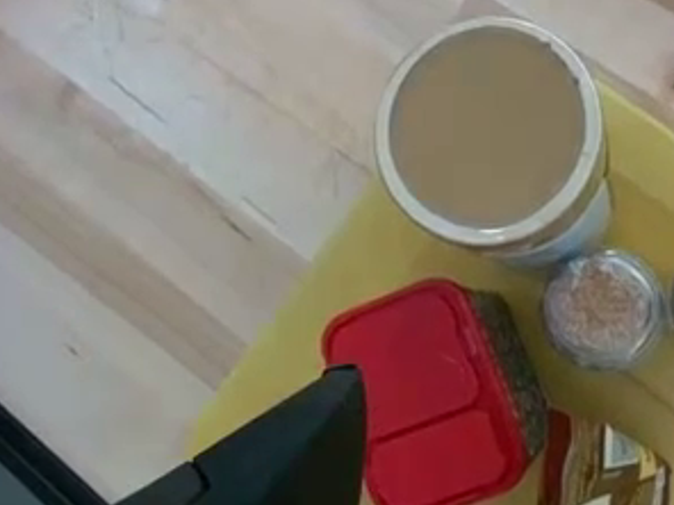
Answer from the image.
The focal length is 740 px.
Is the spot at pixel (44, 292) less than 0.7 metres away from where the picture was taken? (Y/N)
Y

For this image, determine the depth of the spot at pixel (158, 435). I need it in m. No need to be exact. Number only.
0.34

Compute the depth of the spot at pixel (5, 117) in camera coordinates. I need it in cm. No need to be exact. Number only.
39

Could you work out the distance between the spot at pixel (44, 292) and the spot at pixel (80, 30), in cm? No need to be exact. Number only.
12

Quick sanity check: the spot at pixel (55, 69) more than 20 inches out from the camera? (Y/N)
N

